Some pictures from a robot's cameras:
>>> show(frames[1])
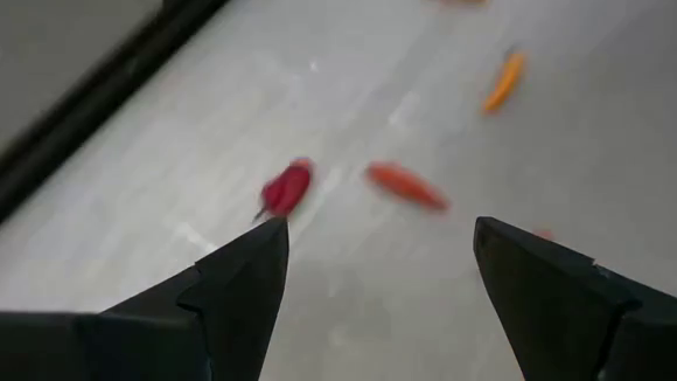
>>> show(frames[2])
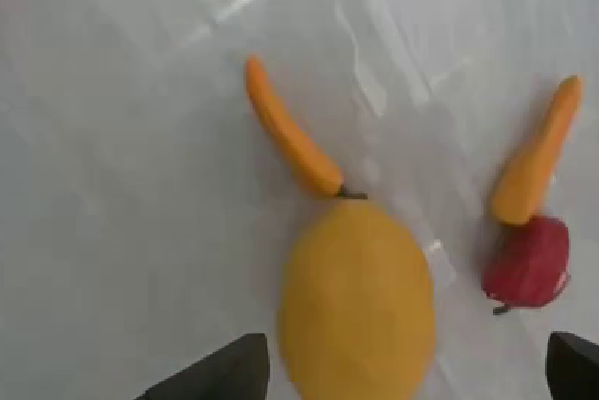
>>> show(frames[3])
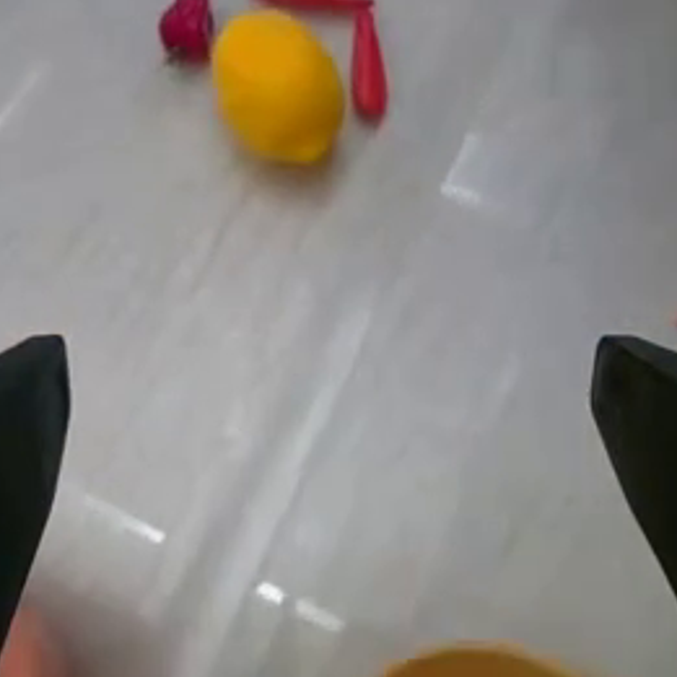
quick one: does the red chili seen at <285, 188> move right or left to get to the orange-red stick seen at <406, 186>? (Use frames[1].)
right
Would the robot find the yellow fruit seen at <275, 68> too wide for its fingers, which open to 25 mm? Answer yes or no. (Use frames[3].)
Yes.
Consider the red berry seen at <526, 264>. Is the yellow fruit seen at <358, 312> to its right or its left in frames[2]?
left
